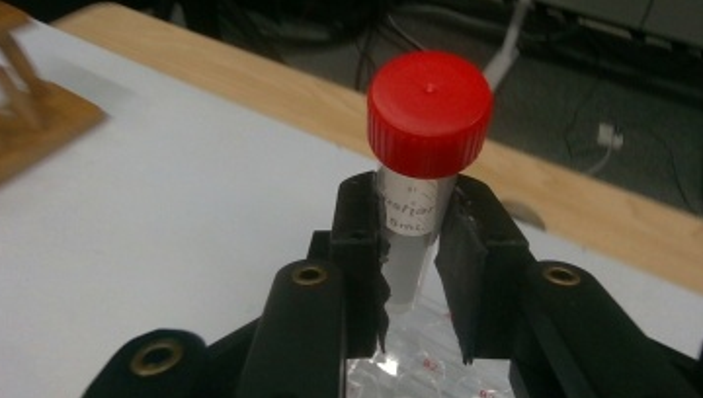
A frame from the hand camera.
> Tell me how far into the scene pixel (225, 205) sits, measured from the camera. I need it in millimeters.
~309 mm
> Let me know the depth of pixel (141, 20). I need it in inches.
~20.2 in
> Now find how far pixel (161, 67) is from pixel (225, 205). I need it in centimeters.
~23.0 cm
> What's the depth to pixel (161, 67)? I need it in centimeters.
~45.0 cm
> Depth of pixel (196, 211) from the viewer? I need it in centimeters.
~30.5 cm
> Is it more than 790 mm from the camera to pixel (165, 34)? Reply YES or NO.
NO
